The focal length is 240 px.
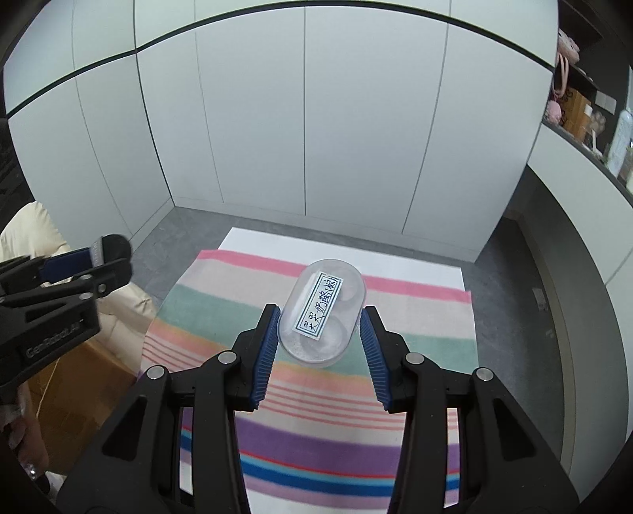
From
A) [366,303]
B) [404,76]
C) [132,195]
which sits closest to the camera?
[366,303]

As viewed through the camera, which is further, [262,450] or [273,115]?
[273,115]

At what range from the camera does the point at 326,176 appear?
985 millimetres

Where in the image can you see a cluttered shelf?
[586, 115]

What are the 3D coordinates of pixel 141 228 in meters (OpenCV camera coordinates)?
(-1.003, -0.127, 1.132)

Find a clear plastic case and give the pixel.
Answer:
(321, 312)

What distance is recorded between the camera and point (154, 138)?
1026 millimetres

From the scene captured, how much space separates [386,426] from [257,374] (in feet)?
1.045

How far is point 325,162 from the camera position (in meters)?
0.939

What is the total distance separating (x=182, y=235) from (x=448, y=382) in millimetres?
1375

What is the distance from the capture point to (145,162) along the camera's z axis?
40.85 inches

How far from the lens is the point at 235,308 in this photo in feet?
1.344

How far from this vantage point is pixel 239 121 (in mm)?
885

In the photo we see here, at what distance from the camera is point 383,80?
64.8 centimetres

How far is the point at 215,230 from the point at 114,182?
626mm

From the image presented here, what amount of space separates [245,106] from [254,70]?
0.158 m

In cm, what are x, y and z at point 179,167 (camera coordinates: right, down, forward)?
(-76.3, -46.0, 114.2)

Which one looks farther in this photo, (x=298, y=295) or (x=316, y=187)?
(x=316, y=187)

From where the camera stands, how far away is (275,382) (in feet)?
1.066
